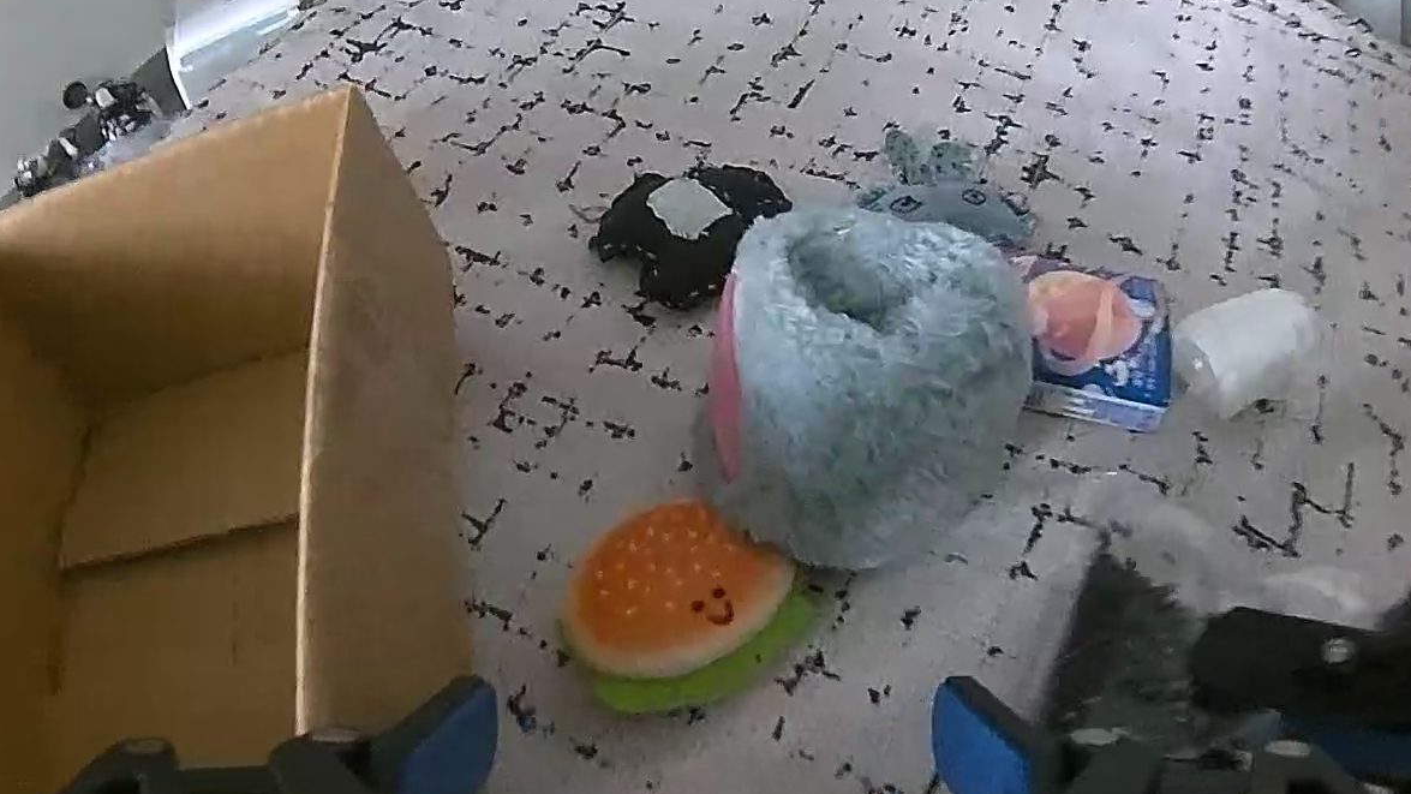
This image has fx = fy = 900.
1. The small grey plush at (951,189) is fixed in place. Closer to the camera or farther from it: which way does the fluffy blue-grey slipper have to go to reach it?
farther
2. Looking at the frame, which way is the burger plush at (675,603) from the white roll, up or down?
down
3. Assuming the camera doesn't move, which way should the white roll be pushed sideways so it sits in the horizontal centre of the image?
left
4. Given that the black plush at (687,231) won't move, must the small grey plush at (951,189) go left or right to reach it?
left
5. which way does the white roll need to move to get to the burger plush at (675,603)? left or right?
left
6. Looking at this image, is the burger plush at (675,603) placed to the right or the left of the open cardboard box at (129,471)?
right
